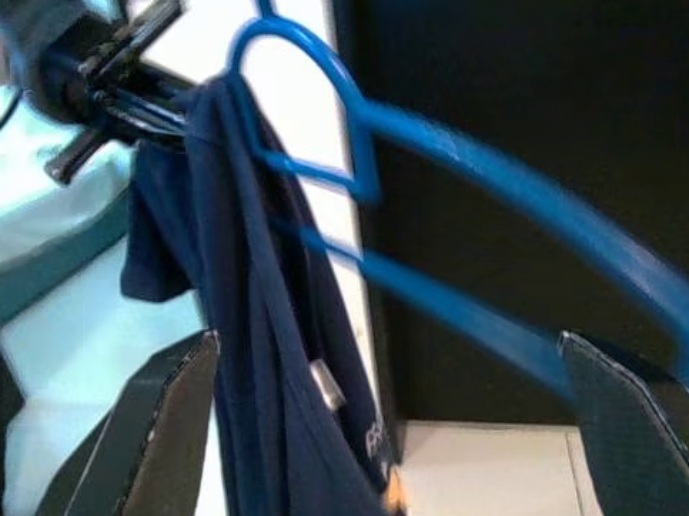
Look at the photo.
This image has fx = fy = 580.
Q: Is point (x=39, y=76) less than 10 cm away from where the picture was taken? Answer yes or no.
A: no
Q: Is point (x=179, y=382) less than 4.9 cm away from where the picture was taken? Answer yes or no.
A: no
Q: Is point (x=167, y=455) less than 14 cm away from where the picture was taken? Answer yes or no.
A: yes
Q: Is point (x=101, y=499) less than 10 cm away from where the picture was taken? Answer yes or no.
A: yes
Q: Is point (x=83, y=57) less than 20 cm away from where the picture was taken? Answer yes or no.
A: no
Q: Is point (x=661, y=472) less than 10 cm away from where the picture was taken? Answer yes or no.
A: yes
